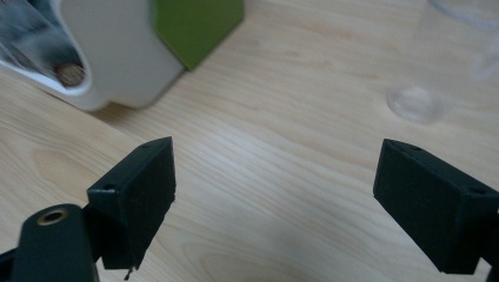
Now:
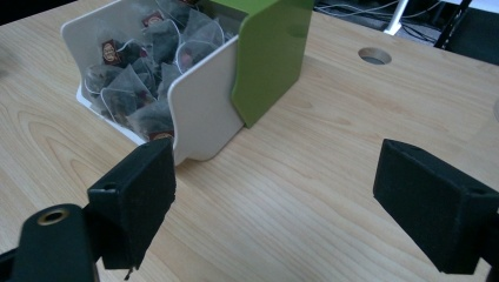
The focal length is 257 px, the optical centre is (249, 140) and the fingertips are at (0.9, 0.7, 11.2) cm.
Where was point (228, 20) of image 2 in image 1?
out of view
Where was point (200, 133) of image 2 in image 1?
[123, 69]
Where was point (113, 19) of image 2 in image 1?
out of view
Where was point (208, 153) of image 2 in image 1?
[142, 97]
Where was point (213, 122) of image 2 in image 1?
[138, 58]
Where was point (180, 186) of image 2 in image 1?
[117, 136]
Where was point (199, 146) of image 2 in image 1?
[126, 87]
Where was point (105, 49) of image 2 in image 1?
out of view
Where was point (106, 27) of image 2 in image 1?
out of view
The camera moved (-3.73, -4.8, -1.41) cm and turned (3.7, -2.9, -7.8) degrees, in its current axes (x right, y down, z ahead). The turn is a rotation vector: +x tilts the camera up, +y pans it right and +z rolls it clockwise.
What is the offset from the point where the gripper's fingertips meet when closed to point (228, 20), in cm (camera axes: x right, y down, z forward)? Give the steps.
Match in image 1: out of view, so can't triangulate
Estimated depth ≈ 22.1 cm
Right of the camera = (x − centre x) × depth ÷ focal length = (228 − 249) × 22.1 ÷ 257 = -1.8 cm
Down from the camera = (y − centre y) × depth ÷ focal length = (20 − 140) × 22.1 ÷ 257 = -10.3 cm
From the fingertips = (right, down, depth) − fingertips = (-1.8, -10.3, 22.1) − (0.9, 0.7, 11.2) = (-2.7, -11.0, 10.9) cm
Between the fingers? no
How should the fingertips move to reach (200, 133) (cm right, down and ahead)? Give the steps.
Match in image 1: (123, 69)
Lens distortion: small
Corrected for the turn = (123, 69) rotated by (-3.7, 2.9, 7.8) degrees = (150, 73)
Shift in y = 73 − 133 = -60 px
Pixels from centre = 73 − 140 = -67 px
Depth = (focal length × move down − pixels from centre × move ahead) ÷ shift = (257 × (-4.8) − (-67) × (-1.41)) ÷ (-60) = (-1233.6 − 94.47) ÷ (-60) = -1328.07 ÷ (-60) = 22.1 cm
Right of the camera = (x − centre x) × depth ÷ focal length = (200 − 249) × 22.1 ÷ 257 = -4.2 cm
Down from the camera = (y − centre y) × depth ÷ focal length = (133 − 140) × 22.1 ÷ 257 = -0.6 cm
From the fingertips = (right, down, depth) − fingertips = (-4.2, -0.6, 22.1) − (0.9, 0.7, 11.2) = (-5.1, -1.3, 10.9) cm
Between the fingers? no
